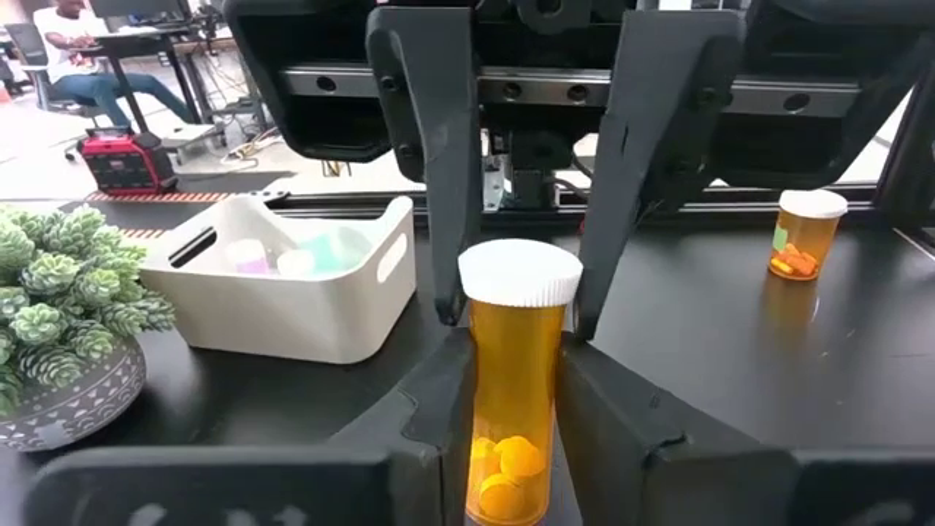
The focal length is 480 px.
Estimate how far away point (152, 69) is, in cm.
345.5
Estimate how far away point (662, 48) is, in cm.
11.2
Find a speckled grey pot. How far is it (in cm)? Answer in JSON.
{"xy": [63, 414], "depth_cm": 28.3}
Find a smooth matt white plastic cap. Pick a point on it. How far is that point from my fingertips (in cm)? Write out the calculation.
Where the fingertips would meet: at (515, 350), depth ~ 11.0 cm
Smooth matt white plastic cap: at (520, 272), depth ~ 9.3 cm
Ahead = object depth - fingertip depth = 9.3 - 11.0 = -1.7 cm
Right of the fingertips ~ -0.1 cm
Down from the fingertips ~ -1.8 cm
Straight-line distance = sqrt(ahead**2 + right**2 + down**2) = sqrt((-1.7)**2 + (-0.1)**2 + (-1.8)**2) = 2.5 cm
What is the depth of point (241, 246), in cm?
39.0
